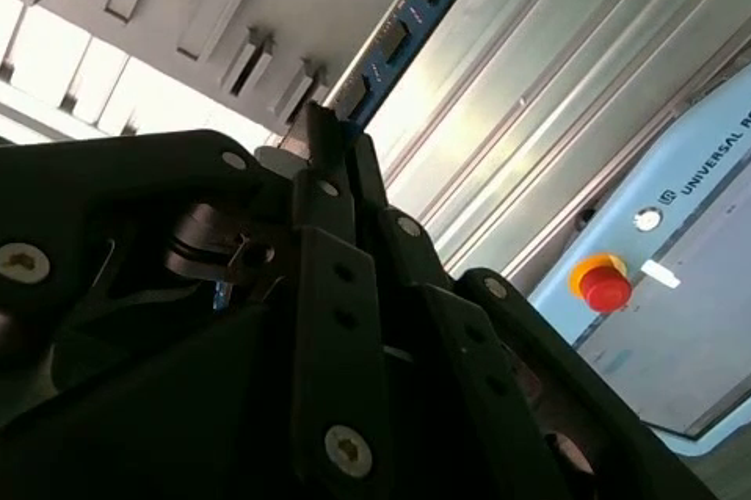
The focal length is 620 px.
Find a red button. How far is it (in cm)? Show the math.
Pixel: (607, 289)
Edges: (584, 300), (626, 279)
Size in pixels = √((626 − 584)² + (300 − 279)²) = 47 px
Physical size ≈ 2.8 cm
Distance = focal length × physical size / size in pixels = 620 × 2.8 / 47 = 36.9 cm
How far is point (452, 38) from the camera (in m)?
0.356
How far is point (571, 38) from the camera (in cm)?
35.7
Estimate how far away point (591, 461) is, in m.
0.098
